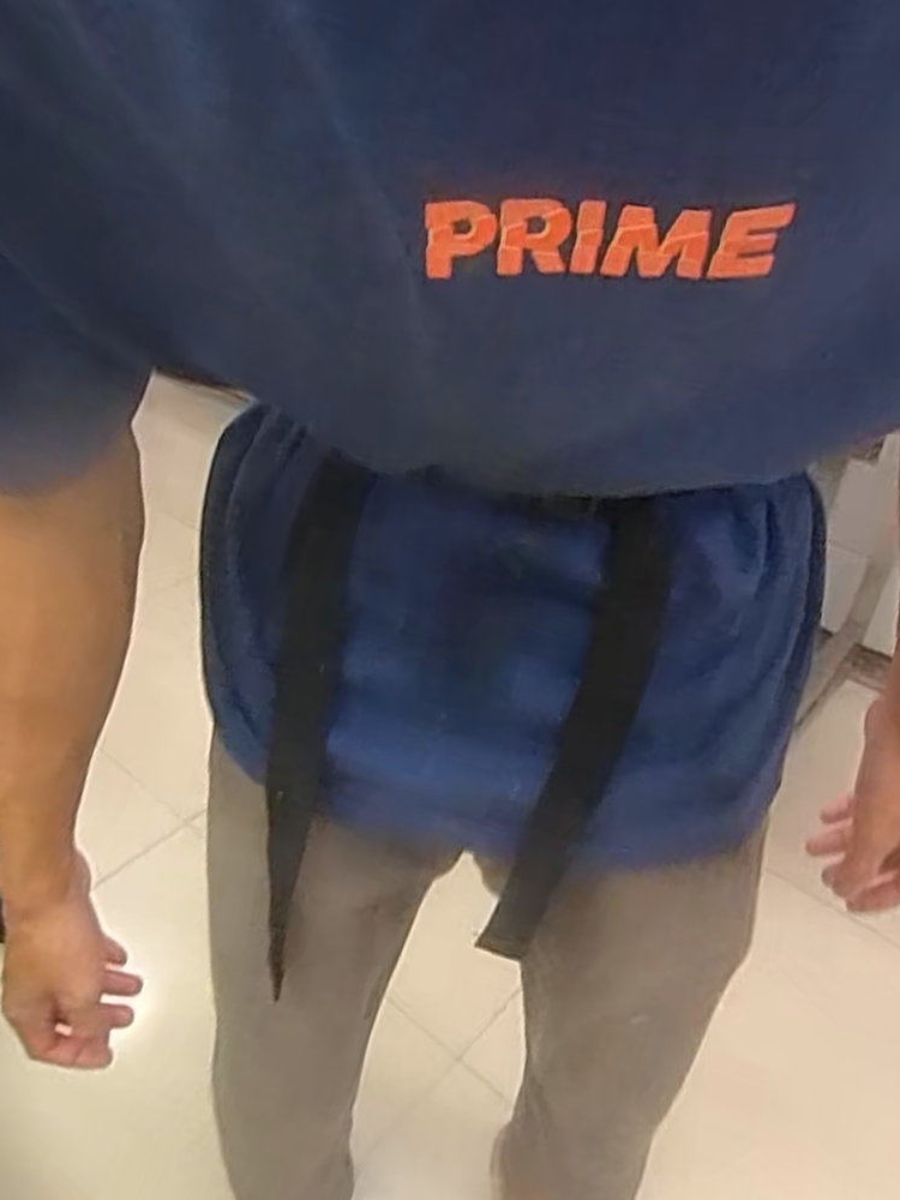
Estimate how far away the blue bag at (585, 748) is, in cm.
50.2
